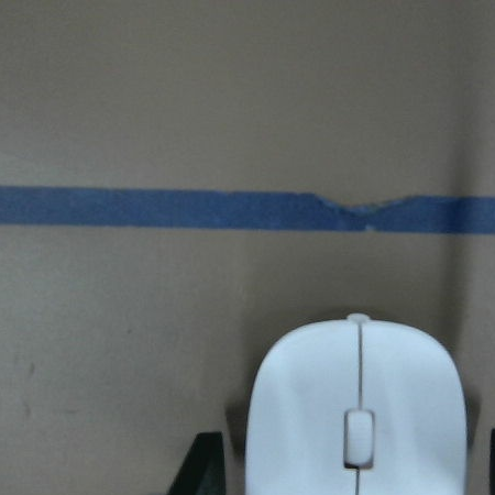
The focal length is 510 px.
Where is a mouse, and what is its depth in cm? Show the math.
Location: (356, 426)
Endpoints: (248, 420), (465, 420)
Span in the image = 465 - 248 = 217 px
Actual span ≈ 5.5 cm
Depth = focal length · actual span / span in the image = 510 · 5.5 / 217 = 12.9 cm
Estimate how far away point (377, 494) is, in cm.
12.8
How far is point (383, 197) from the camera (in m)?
0.132
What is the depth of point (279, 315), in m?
0.141
